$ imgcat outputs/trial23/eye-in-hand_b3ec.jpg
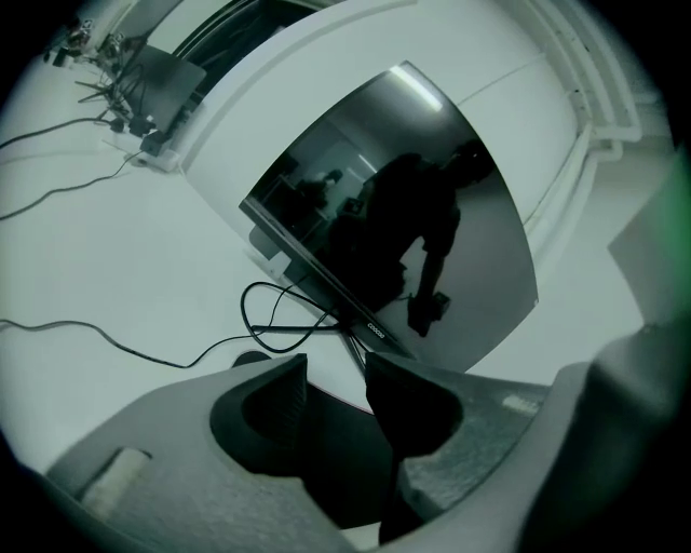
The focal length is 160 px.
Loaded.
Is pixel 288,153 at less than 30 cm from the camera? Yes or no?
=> yes
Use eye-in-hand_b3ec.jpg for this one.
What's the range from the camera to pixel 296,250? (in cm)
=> It's 24.0 cm away.
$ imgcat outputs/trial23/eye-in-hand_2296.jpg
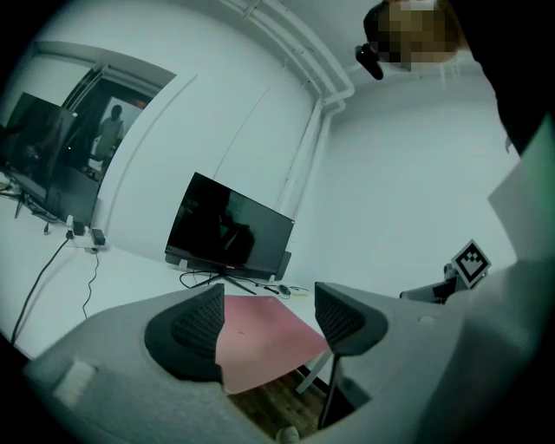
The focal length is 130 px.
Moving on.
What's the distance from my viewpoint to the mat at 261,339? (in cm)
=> Roughly 34.0 cm.
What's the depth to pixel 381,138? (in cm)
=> Maybe 101.5 cm.
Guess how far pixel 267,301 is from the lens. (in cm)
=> Pixel 267,301 sits about 62.2 cm away.
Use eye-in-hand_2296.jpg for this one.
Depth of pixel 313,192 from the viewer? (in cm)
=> About 129.7 cm from the camera.
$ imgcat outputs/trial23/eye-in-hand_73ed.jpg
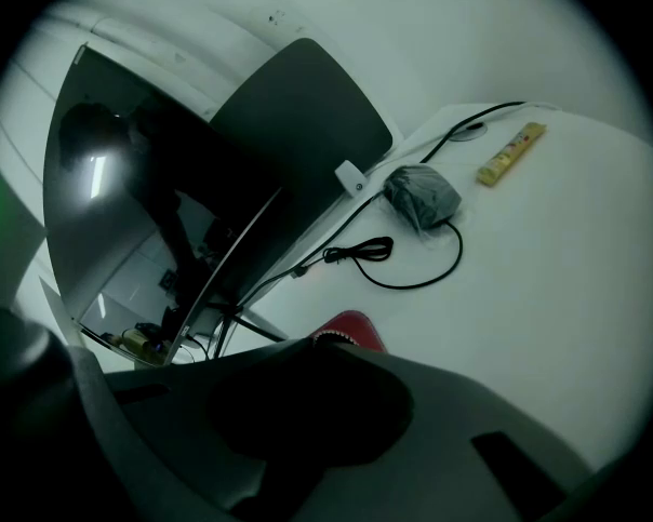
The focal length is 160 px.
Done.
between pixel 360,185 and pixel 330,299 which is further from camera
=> Pixel 360,185 is further away.
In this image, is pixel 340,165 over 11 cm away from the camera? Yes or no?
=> yes
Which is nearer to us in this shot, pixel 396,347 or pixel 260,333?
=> pixel 396,347
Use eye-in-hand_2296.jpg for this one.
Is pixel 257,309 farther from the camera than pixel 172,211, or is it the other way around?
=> Pixel 172,211 is further.
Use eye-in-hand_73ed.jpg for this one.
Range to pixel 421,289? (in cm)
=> Close to 13.2 cm.
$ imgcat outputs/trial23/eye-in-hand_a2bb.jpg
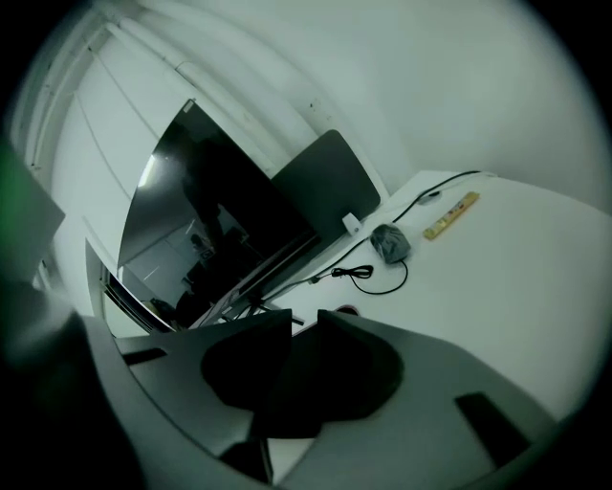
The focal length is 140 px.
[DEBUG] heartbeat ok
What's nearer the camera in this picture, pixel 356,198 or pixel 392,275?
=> Pixel 392,275 is nearer the lens.
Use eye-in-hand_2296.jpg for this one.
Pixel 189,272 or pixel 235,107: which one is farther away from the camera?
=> pixel 235,107
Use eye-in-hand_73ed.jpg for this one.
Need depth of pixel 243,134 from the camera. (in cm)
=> The depth is 18.6 cm.
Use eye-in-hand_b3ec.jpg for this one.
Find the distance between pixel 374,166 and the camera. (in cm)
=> About 20.1 cm.
